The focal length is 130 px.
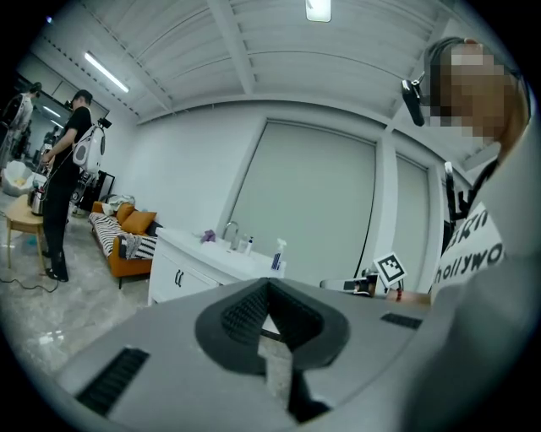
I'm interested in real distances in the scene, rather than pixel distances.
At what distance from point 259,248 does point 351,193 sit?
1185 mm

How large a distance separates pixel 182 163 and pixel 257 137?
1127mm

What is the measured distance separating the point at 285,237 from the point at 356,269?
0.859 m

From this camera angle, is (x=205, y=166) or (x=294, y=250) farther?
(x=205, y=166)

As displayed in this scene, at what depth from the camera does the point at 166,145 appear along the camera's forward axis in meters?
1.737

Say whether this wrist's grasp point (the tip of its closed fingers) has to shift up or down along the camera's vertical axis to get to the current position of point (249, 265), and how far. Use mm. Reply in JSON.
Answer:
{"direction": "down", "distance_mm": 319}

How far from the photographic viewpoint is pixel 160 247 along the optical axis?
2.671ft

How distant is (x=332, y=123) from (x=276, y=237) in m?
1.593

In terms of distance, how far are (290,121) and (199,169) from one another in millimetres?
1373

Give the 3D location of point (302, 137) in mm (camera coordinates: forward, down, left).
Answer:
(1480, -1027, -430)

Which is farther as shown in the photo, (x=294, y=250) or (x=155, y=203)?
(x=155, y=203)

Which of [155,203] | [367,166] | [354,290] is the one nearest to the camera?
[354,290]

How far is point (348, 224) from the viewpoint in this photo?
1.237 m

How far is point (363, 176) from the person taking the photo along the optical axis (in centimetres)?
127.7

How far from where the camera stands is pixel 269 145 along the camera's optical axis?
1.537 m

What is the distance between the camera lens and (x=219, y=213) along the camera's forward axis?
1.293 meters

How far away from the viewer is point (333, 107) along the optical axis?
3.912 feet

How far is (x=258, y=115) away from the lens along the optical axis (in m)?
1.463

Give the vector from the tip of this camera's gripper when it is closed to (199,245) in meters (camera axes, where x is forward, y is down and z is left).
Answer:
(0.903, 0.203, 0.608)

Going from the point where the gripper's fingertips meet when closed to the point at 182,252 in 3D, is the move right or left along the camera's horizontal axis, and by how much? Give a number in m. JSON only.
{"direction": "left", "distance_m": 0.615}

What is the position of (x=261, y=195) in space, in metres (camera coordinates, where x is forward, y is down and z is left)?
(1.436, -0.232, 0.086)

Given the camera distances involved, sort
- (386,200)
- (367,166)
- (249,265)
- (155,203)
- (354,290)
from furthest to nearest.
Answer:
(155,203)
(367,166)
(386,200)
(249,265)
(354,290)

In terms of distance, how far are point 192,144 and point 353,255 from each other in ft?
8.390

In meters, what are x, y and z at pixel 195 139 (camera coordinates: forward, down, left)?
(1.592, -1.146, 1.101)

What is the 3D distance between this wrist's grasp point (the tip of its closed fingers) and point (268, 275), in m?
0.730

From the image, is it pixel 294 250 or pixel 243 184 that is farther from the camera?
pixel 243 184

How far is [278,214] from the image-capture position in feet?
4.487
